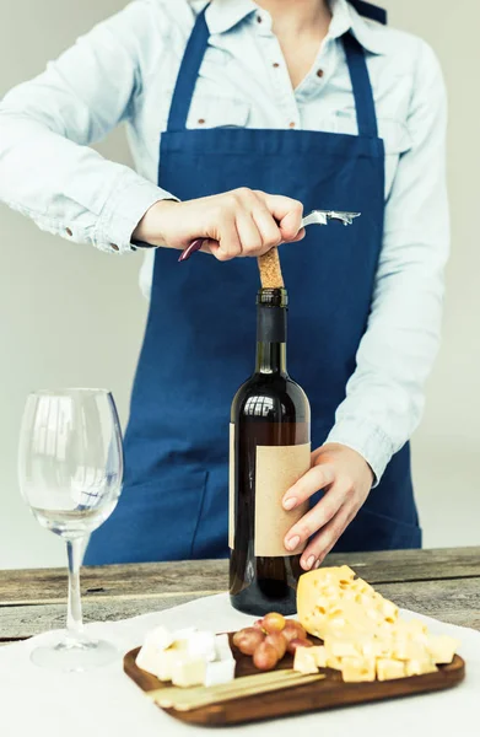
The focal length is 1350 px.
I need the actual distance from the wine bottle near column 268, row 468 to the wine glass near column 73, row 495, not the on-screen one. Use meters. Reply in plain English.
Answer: A string stretched from the wine bottle near column 268, row 468 to the wine glass near column 73, row 495 would measure 0.191 meters.
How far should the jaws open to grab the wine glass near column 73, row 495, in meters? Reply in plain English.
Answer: The real width of the wine glass near column 73, row 495 is roughly 0.078 meters.
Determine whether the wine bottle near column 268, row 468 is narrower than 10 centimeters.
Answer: yes
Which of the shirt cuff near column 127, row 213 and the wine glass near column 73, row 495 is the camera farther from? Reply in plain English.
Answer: When the shirt cuff near column 127, row 213 and the wine glass near column 73, row 495 are compared by camera distance, the farther is the shirt cuff.
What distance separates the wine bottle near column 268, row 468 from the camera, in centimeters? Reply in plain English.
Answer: From where the picture was taken, the wine bottle near column 268, row 468 is about 119.6 centimeters away.
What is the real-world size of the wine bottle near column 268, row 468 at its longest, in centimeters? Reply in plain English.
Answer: Physically, the wine bottle near column 268, row 468 is about 29.3 centimeters in length.
